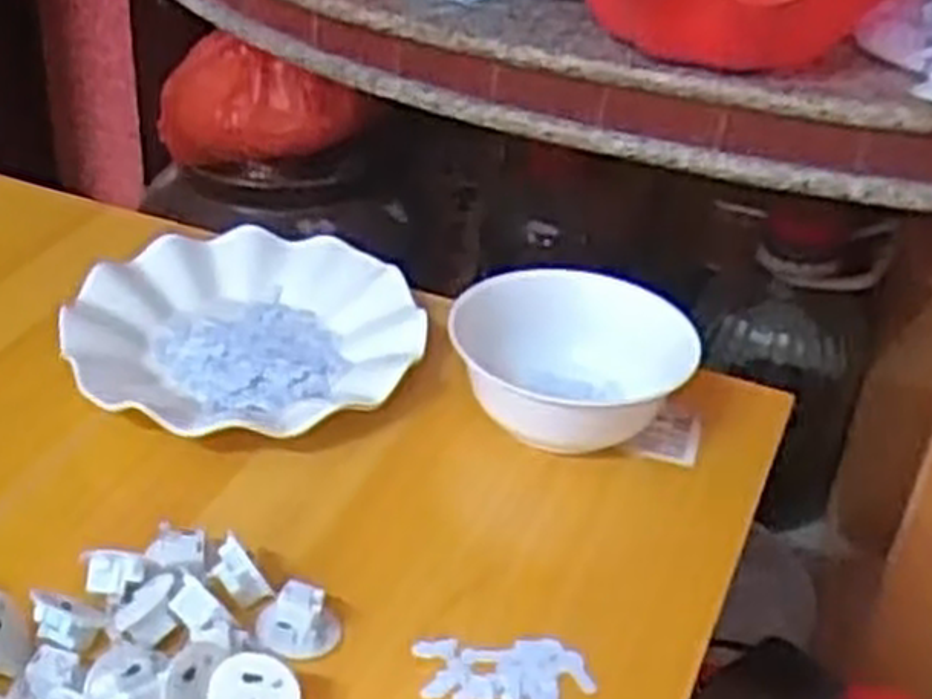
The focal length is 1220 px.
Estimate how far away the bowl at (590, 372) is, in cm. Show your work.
Edges: (450, 342), (702, 343)
Physical size ~ 12.3 cm
Size in the image = sqrt((702 - 450)**2 + (343 - 342)**2) = 252 px
Depth = focal length * physical size / size in the image = 1220 * 12.3 / 252 = 59.5 cm
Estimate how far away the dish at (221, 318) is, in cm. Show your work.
Edges: (57, 327), (426, 336)
Physical size ~ 19.5 cm
Size in the image = sqrt((426 - 57)**2 + (336 - 327)**2) = 369 px
Depth = focal length * physical size / size in the image = 1220 * 19.5 / 369 = 64.5 cm
